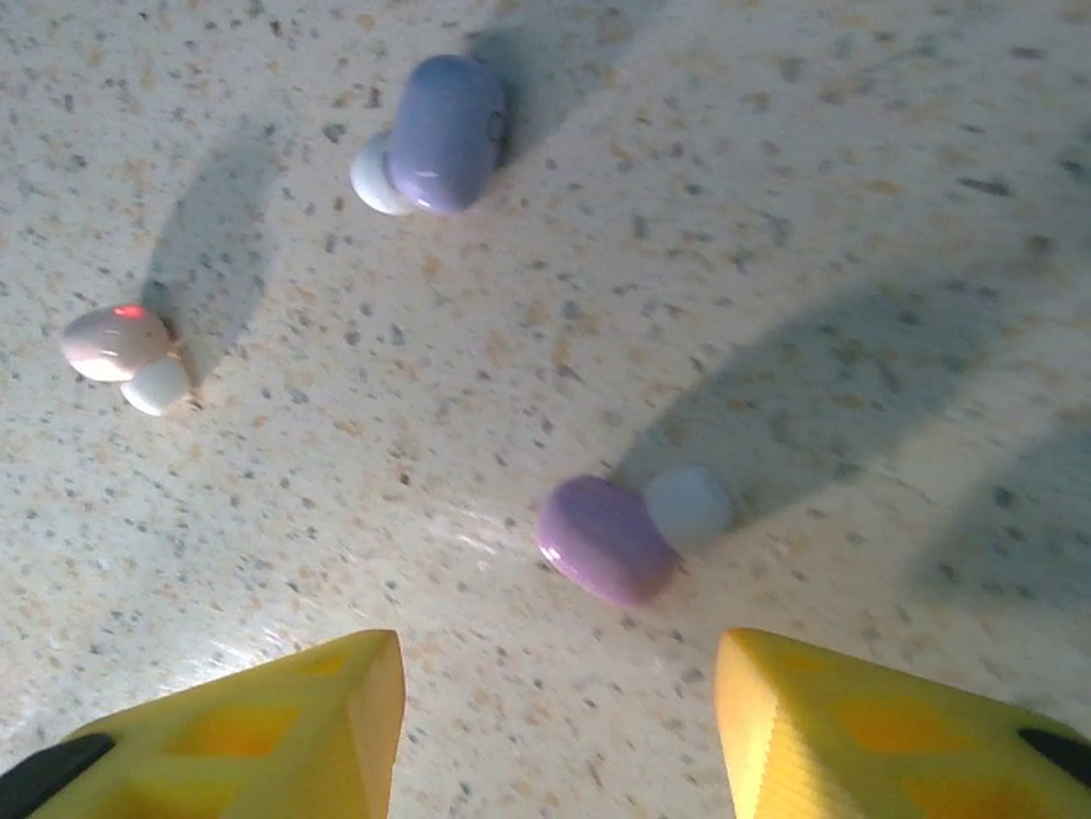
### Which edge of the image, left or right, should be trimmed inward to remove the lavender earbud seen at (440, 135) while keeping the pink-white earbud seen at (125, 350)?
Right

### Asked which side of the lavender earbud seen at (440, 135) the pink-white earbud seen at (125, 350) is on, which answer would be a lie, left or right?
Right

